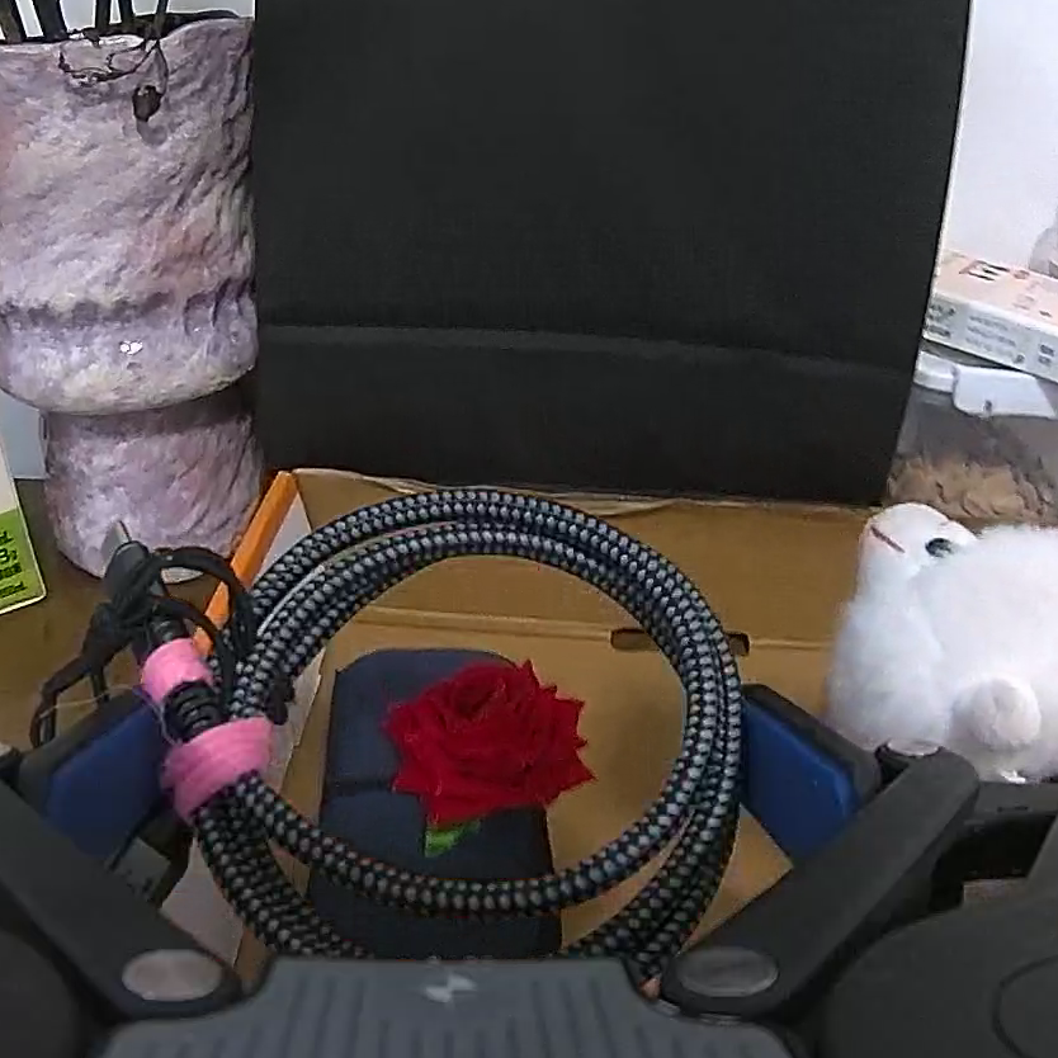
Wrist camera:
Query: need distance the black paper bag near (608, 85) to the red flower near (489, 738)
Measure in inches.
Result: 8.4
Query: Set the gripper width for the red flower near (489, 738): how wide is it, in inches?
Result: 2.1
